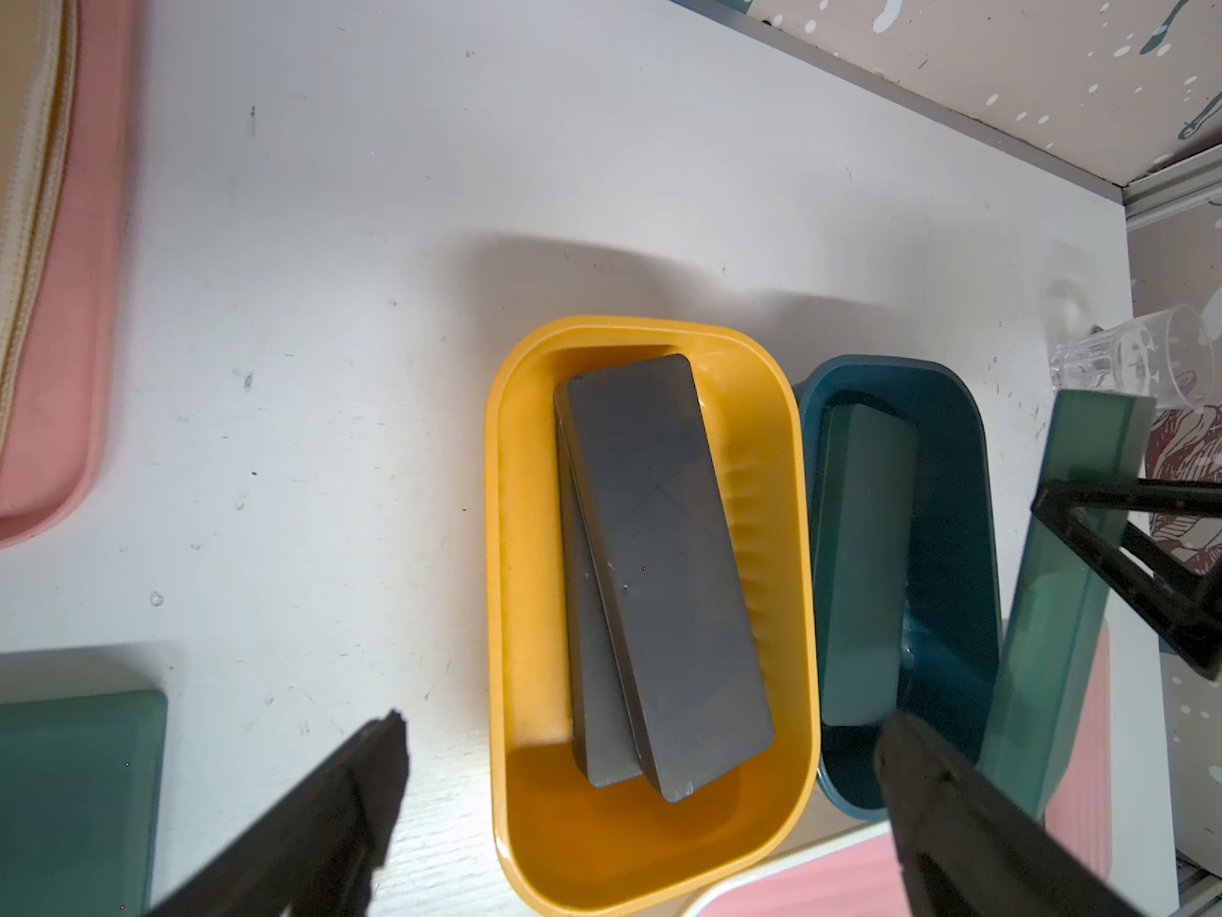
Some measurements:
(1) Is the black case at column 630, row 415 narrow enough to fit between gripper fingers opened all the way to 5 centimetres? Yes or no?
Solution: No.
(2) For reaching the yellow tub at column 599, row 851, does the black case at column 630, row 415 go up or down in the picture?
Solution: Down.
